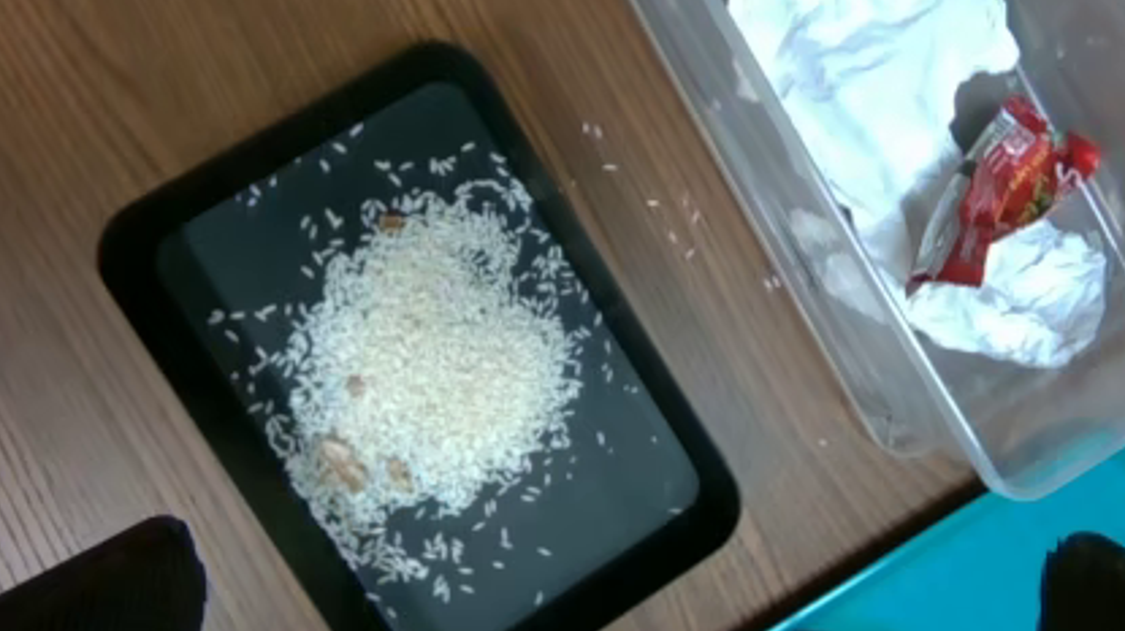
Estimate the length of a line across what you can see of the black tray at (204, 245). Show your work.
Real span ~ 20.1 cm
Edge pixels: (244, 497), (603, 265)
Span in pixels = sqrt((603 - 244)**2 + (497 - 265)**2) = 427 px
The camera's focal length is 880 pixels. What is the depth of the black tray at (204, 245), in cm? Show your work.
Distance from the camera = focal length * real span / span in pixels = 880 * 20.1 / 427 = 41.4 cm
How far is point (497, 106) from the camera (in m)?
0.431
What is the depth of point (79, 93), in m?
0.402
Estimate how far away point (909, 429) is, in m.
0.460
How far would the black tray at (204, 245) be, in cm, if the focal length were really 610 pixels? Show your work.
Distance from the camera = focal length * real span / span in pixels = 610 * 20.1 / 427 = 28.7 cm
